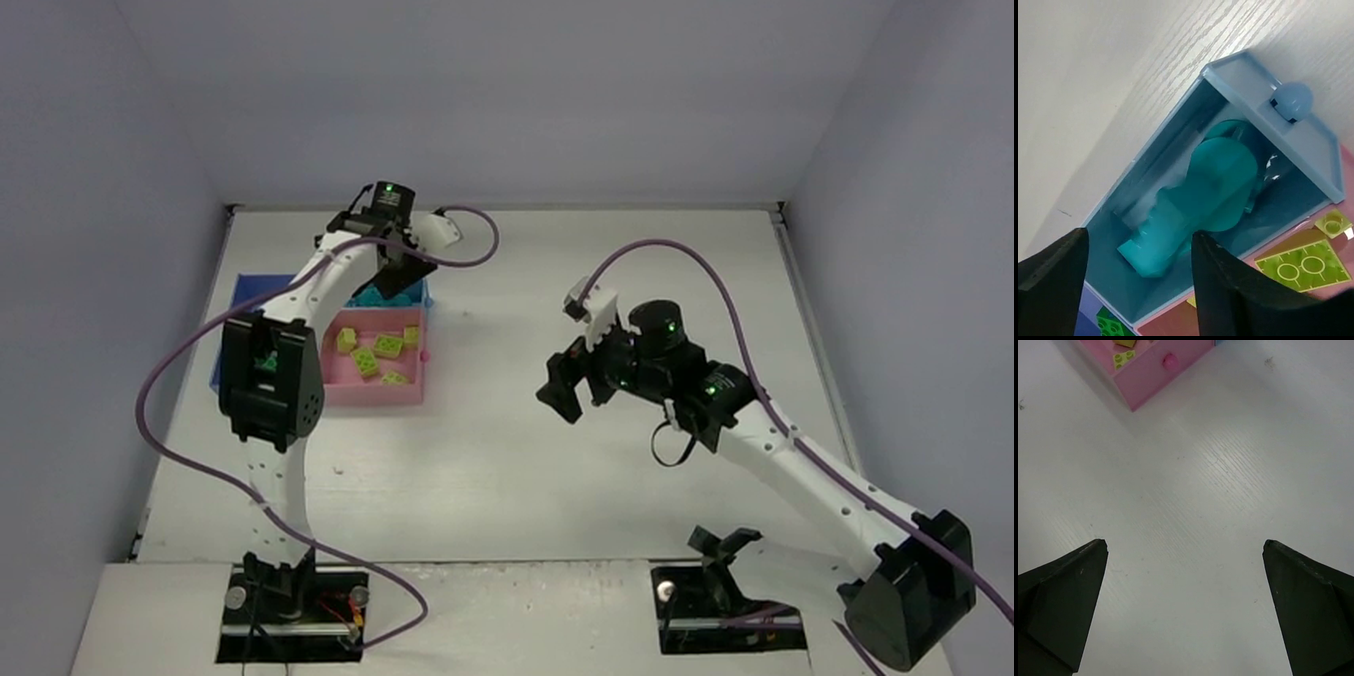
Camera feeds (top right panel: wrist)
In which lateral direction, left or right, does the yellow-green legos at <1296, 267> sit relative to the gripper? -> right
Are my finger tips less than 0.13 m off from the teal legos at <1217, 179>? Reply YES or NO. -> YES
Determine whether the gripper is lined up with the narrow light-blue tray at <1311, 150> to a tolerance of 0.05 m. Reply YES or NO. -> NO
